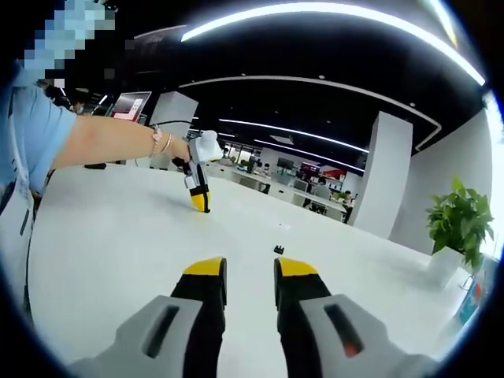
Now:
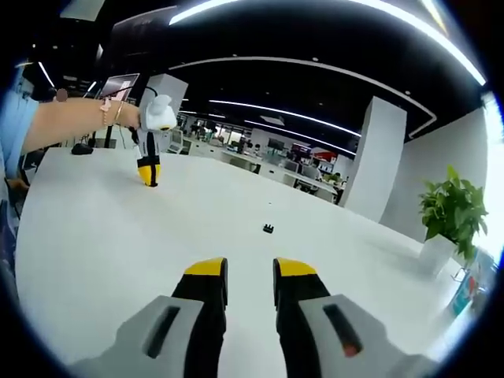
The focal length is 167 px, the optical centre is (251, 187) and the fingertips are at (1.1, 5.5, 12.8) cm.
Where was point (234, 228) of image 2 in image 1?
[245, 248]
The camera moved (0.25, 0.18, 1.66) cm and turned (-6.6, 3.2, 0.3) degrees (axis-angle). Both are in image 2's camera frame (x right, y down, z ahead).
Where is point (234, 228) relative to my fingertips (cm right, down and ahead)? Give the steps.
Same point in image 1: (245, 248)
Lens distortion: small
Without the rotation = (245, 248) rotated by (6.6, -3.2, -0.3) degrees = (236, 227)
Shift in x = 236 - 234 = 2 px, too small to triangulate
Estimated depth ≈ 29.7 cm
Right of the camera ≈ -3.2 cm
Down from the camera ≈ 7.5 cm
From the fingertips = (right, down, depth) - fingertips = (-3.2, 7.5, 29.7) - (1.1, 5.5, 12.8) = (-4.3, 2.0, 16.9) cm
Between the fingers? no
